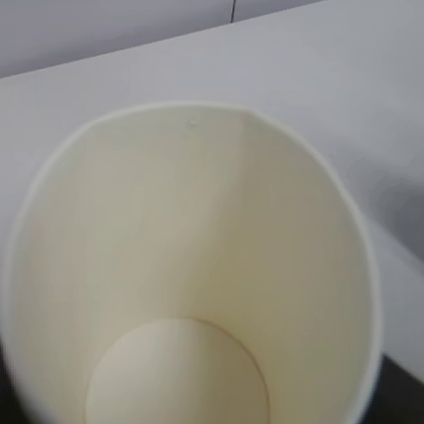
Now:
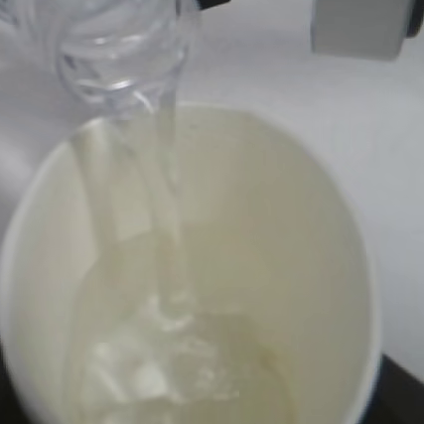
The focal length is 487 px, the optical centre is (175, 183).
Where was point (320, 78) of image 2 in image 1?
out of view
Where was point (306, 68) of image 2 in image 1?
out of view
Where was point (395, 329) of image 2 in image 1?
out of view
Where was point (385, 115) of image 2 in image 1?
out of view
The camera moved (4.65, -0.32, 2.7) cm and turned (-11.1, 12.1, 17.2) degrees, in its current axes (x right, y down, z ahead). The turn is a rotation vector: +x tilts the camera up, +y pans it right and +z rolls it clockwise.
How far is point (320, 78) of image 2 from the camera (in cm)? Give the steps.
Same point in image 1: out of view, so can't triangulate
Depth ≈ 29.4 cm
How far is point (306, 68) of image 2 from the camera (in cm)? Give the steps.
Same point in image 1: out of view, so can't triangulate
Depth ≈ 30.0 cm
